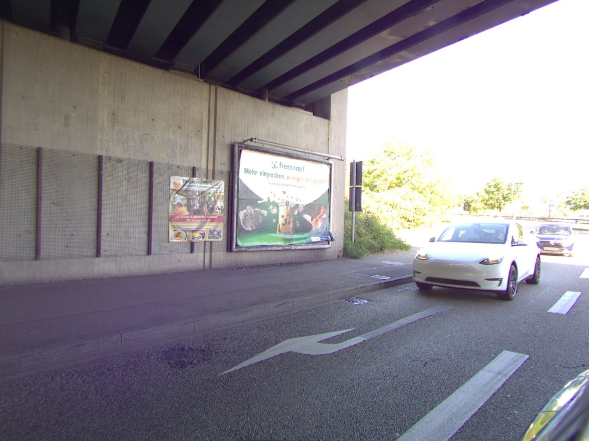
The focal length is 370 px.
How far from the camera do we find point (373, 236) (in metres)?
16.5

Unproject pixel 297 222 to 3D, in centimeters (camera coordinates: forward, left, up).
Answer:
(1091, -8, -6)

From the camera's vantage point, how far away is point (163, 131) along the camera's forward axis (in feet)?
26.5

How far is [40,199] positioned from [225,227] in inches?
162

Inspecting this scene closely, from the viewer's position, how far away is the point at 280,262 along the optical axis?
10.5 metres

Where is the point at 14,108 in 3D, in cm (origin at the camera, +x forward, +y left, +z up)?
(614, 495, 192)

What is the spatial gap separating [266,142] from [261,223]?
2.11 metres

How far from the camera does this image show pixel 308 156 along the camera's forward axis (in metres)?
11.1

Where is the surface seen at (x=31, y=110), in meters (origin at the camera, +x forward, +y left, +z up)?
(6.31, 4.78, 1.92)

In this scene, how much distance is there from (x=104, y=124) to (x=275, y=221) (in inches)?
195

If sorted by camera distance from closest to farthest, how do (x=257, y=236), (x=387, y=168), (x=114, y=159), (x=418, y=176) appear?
1. (x=114, y=159)
2. (x=257, y=236)
3. (x=418, y=176)
4. (x=387, y=168)

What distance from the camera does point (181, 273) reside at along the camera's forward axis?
26.6ft

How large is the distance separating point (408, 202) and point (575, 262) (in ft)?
114

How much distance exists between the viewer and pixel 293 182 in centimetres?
1083

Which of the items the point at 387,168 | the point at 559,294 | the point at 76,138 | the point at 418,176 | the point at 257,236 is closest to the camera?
the point at 76,138

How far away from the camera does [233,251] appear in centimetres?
946

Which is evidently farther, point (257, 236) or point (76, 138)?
point (257, 236)

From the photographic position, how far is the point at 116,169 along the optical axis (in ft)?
24.2

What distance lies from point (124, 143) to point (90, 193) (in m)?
1.23

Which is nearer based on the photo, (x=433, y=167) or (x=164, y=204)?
(x=164, y=204)

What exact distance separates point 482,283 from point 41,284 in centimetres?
831

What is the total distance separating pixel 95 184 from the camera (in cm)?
709

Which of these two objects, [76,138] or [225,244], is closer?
[76,138]
